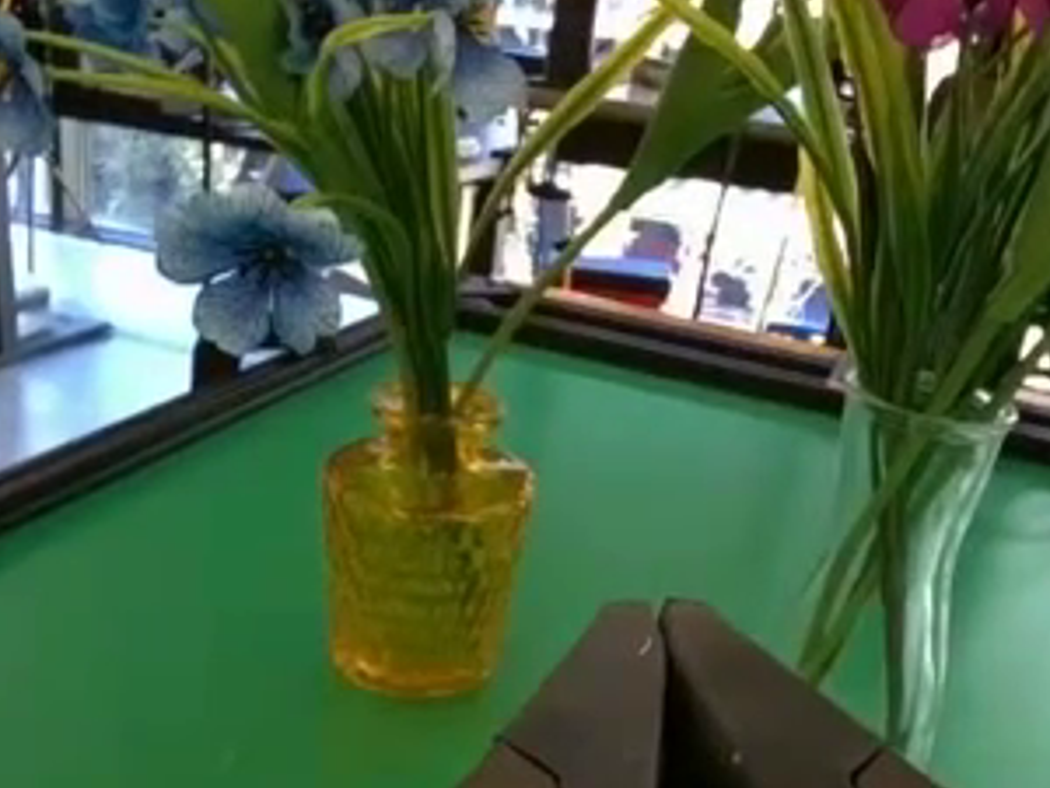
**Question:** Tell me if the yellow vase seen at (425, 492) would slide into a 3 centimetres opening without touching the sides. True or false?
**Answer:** False.

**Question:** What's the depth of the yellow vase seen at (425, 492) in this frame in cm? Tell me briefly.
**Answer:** Depth: 36.6 centimetres.

